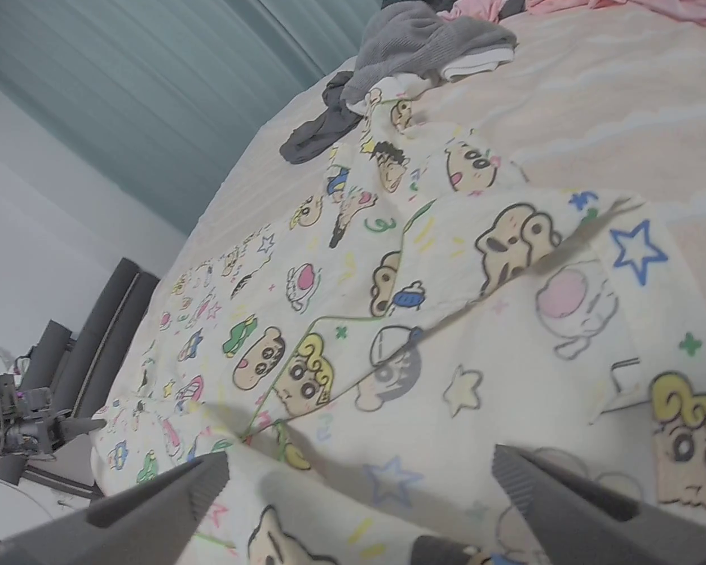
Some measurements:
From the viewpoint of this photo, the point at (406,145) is 24.2 cm away.
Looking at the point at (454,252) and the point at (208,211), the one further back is the point at (208,211).
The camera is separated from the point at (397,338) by 13.8 cm.
